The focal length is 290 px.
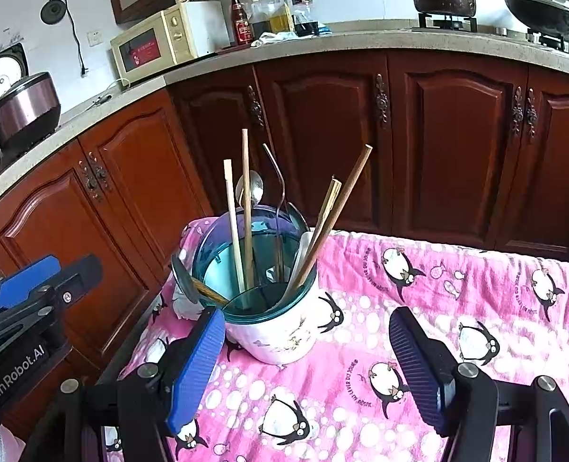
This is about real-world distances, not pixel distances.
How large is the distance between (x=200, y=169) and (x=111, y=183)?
0.428 m

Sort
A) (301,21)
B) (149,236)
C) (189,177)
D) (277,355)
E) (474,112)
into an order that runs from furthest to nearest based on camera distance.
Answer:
1. (189,177)
2. (149,236)
3. (301,21)
4. (474,112)
5. (277,355)

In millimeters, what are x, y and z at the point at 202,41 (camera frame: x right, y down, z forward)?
(-375, -838, 1064)

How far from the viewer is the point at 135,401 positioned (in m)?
0.063

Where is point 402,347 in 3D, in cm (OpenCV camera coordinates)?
(4.4, 4.4, 9.7)

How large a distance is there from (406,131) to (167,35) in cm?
105.1

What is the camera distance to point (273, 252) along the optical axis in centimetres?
31.3

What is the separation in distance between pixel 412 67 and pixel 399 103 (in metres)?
0.116

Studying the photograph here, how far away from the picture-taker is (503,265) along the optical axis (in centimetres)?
27.1

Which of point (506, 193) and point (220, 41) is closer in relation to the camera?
point (506, 193)

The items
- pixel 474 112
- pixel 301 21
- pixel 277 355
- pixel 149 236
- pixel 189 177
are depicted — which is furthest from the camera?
pixel 189 177

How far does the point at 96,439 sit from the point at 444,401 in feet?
0.338

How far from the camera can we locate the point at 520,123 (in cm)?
57.5

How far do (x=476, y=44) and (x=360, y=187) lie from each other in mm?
602

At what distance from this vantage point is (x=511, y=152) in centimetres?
64.1

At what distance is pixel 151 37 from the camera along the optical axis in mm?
1005

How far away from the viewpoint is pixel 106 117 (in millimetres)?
768

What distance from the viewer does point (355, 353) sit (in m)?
0.299

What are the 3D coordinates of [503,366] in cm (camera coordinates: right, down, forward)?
(23.7, 14.9, 22.7)

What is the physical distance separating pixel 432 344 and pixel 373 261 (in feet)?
0.865

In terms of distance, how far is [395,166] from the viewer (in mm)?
853

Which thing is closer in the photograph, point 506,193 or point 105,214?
point 506,193

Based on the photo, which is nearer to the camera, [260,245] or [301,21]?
[260,245]
